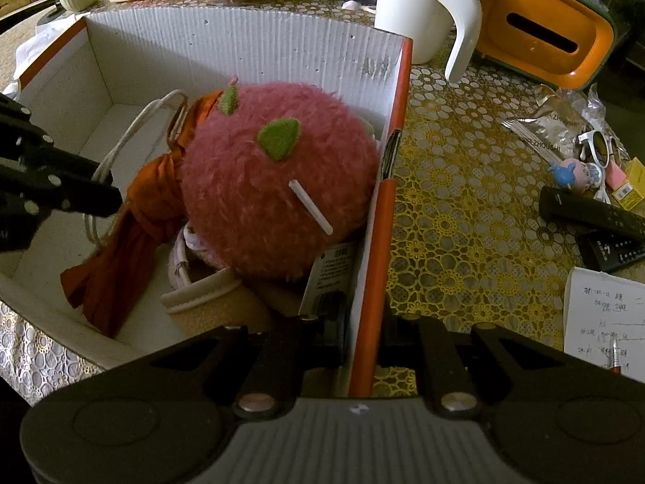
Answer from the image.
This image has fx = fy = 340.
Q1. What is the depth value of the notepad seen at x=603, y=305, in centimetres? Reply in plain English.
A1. The notepad seen at x=603, y=305 appears at a camera distance of 23.8 cm.

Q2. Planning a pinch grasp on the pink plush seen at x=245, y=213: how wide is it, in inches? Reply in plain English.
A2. The width of the pink plush seen at x=245, y=213 is 3.5 in.

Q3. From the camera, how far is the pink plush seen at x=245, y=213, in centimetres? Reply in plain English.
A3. The range from the camera to the pink plush seen at x=245, y=213 is 12.8 cm.

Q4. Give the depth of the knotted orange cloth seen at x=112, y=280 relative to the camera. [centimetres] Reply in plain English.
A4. The estimated depth of the knotted orange cloth seen at x=112, y=280 from the camera is 17.2 cm.

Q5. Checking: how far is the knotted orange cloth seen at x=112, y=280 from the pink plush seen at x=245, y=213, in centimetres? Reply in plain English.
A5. The segment joining the knotted orange cloth seen at x=112, y=280 and the pink plush seen at x=245, y=213 has a length of 12.5 cm.

